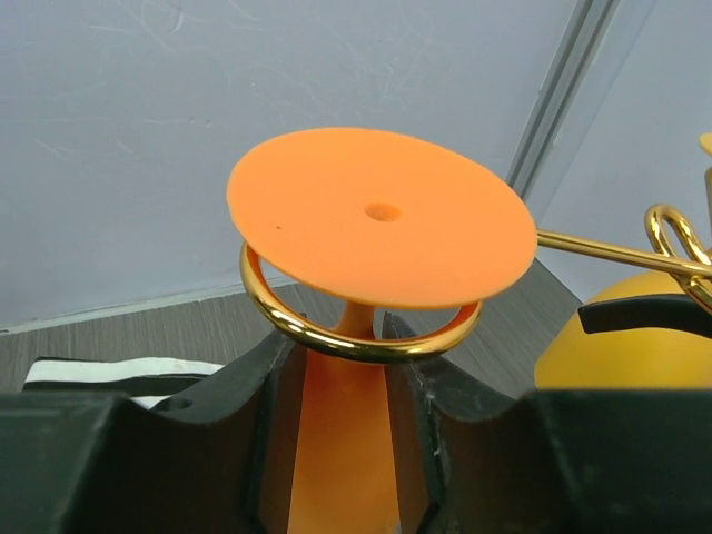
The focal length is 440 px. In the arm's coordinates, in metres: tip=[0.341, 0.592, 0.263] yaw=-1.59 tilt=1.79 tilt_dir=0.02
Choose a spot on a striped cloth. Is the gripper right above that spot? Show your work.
Striped cloth: pixel (149, 381)
Where the gripper would land: (343, 324)
Offset right in the image ~ -0.137 m
Offset up in the image ~ 0.131 m (measured parallel to the ground, though from here the point appears below the landing spot)
Image right, in the arm's axes = (cos(yaw), sin(yaw)) = (cos(-1.59), sin(-1.59)) = (-0.019, -1.000)
Image up, in the arm's axes = (-sin(yaw), cos(yaw)) = (1.000, -0.019)
Move = offset right * image right + offset up * image up = -0.137 * (-0.019, -1.000) + 0.131 * (1.000, -0.019) = (0.134, 0.135) m
Target = tip + move = (0.341, 0.592) + (0.134, 0.135) = (0.475, 0.727) m
Length of the move = sqrt(0.134**2 + 0.135**2) = 0.190 m
Lined up (within 0.02 m)? 0.190 >= 0.02, so no
